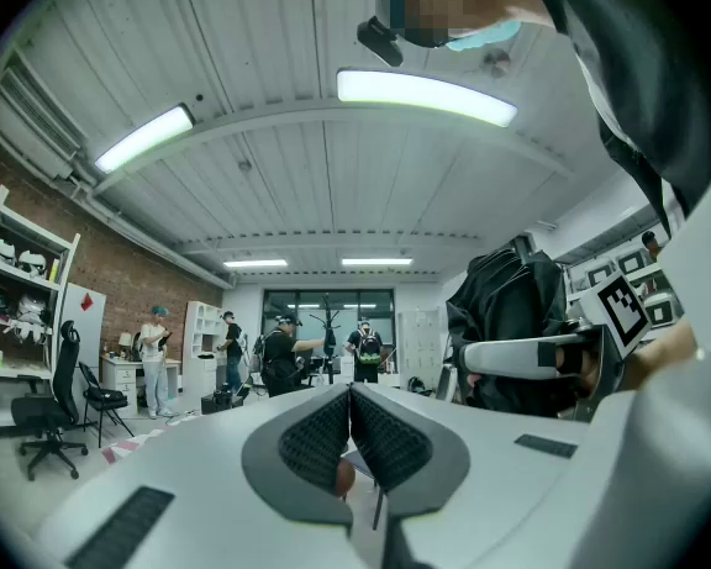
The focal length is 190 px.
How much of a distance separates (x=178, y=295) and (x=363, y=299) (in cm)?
448.0

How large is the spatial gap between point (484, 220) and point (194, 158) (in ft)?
13.773

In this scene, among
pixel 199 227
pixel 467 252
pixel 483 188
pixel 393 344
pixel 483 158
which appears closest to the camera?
pixel 483 158

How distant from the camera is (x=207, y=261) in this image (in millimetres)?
3800

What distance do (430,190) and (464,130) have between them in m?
0.990

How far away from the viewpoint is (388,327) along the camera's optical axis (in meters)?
4.883

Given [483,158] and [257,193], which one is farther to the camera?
[257,193]

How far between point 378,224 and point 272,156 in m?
1.837

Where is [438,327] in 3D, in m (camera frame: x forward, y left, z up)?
(4.338, -2.056, -1.059)

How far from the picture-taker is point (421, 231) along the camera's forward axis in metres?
3.157

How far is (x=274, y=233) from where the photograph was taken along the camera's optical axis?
3.093 metres

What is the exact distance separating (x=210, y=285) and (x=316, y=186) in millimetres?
4144

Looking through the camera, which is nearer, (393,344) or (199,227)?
(199,227)

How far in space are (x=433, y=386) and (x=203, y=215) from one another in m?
5.729

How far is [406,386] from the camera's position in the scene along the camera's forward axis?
3937 millimetres

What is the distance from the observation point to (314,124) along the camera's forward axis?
1381mm

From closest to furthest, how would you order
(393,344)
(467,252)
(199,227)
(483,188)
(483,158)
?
(483,158), (483,188), (199,227), (467,252), (393,344)

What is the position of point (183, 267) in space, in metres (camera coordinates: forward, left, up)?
(3.192, 3.754, 0.398)

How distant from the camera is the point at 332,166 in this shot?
187.0cm

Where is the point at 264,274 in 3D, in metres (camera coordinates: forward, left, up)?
(4.936, 2.551, 0.286)

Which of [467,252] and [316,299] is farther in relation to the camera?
[316,299]

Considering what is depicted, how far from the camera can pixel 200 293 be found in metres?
3.825

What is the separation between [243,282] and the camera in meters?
4.887
